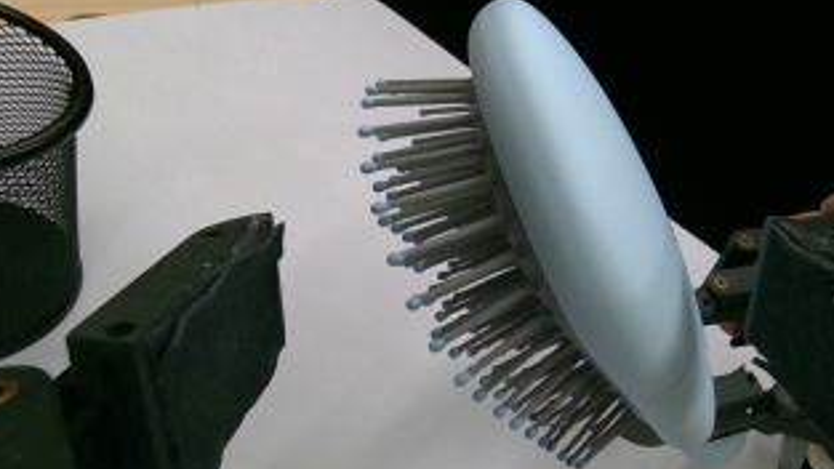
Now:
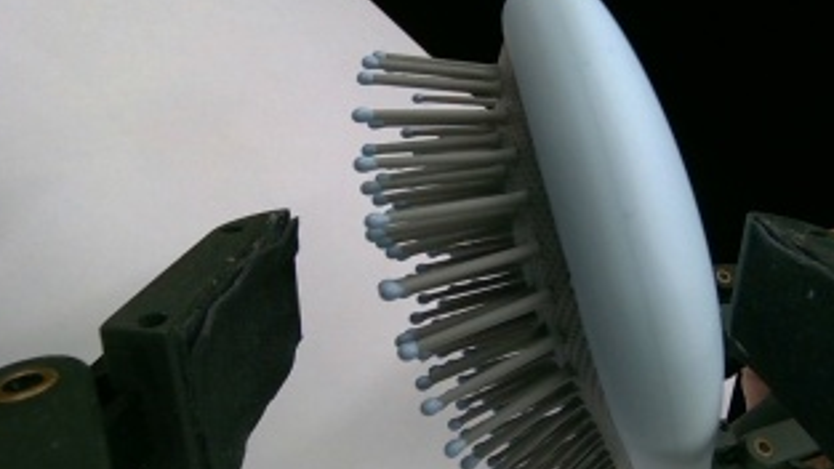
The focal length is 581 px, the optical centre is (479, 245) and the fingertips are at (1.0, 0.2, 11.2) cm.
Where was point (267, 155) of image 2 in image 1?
[323, 170]
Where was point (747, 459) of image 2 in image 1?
[777, 408]
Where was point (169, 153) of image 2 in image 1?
[237, 173]
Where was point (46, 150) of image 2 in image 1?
[135, 179]
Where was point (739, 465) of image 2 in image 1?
[770, 413]
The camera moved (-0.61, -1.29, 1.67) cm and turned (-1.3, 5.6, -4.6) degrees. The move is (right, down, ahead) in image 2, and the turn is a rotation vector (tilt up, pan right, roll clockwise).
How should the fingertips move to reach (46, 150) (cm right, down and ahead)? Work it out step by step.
Same point in image 1: (135, 179)
Lens distortion: small
Without the rotation = (135, 179) rotated by (1.3, -5.6, 4.6) degrees = (60, 129)
Disparity in y = 129 - 150 = -21 px
Pixels from centre = 129 - 245 = -116 px
Depth = (focal length * move down - pixels from centre * move ahead) / disparity = (581 * (-1.29) - (-116) * 1.67) / (-21) = (-749.49 - (-193.72)) / (-21) = -555.77 / (-21) = 26.5 cm
Right of the camera: about -20.0 cm
Down from the camera: about -4.4 cm
From the fingertips = (right, down, depth) - fingertips = (-20.0, -4.4, 26.5) - (1.0, 0.2, 11.2) = (-21.0, -4.6, 15.3) cm
Between the fingers? no
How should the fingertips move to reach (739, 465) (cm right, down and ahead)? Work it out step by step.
Same point in image 1: (770, 413)
Lens distortion: small
Without the rotation = (770, 413) rotated by (1.3, -5.6, 4.6) degrees = (688, 412)
Disparity in y = 412 - 465 = -53 px
Pixels from centre = 412 - 245 = 167 px
Depth = (focal length * move down - pixels from centre * move ahead) / disparity = (581 * (-1.29) - 167 * 1.67) / (-53) = (-749.49 - 278.89) / (-53) = -1028.38 / (-53) = 19.4 cm
Right of the camera = (x - centre x) * depth / focal length = (739 - 479) * 19.4 / 581 = 8.7 cm
Down from the camera = (y - centre y) * depth / focal length = (465 - 245) * 19.4 / 581 = 7.3 cm
From the fingertips = (right, down, depth) - fingertips = (8.7, 7.3, 19.4) - (1.0, 0.2, 11.2) = (7.7, 7.1, 8.2) cm
Between the fingers? no
